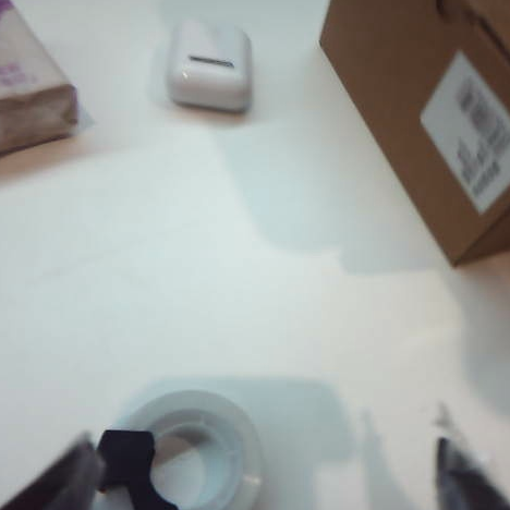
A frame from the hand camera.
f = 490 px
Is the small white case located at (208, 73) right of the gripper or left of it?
left
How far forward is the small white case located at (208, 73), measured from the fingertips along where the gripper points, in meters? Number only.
0.184
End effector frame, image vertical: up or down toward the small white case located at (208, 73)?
up
